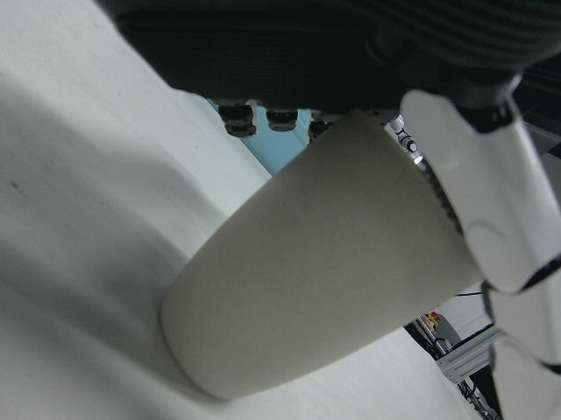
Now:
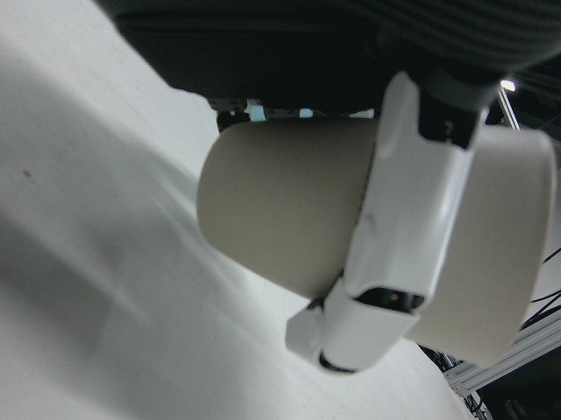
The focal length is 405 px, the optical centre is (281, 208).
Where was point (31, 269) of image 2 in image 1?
[24, 279]
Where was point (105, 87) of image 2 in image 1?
[87, 96]
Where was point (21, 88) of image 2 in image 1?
[4, 101]
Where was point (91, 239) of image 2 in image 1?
[82, 246]
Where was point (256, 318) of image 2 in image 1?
hidden
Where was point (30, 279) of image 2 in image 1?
[24, 288]
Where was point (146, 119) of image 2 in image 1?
[130, 125]
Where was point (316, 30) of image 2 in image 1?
on the gripper
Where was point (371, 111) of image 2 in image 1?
hidden
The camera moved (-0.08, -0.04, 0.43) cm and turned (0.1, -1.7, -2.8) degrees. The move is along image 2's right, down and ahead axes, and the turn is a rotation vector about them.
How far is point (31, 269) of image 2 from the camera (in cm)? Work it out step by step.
Match in image 1: (24, 279)
Lens distortion: small
Without the rotation = (24, 279) rotated by (-0.1, 1.7, 2.8) degrees = (37, 266)
Parallax in x = 37 - 31 = 6 px, too small to triangulate
Estimated depth ≈ 11.1 cm
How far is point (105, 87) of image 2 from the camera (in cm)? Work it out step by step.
Match in image 1: (87, 96)
Lens distortion: small
Without the rotation = (87, 96) rotated by (-0.1, 1.7, 2.8) degrees = (107, 89)
Parallax in x = 107 - 105 = 2 px, too small to triangulate
Estimated depth ≈ 22.9 cm
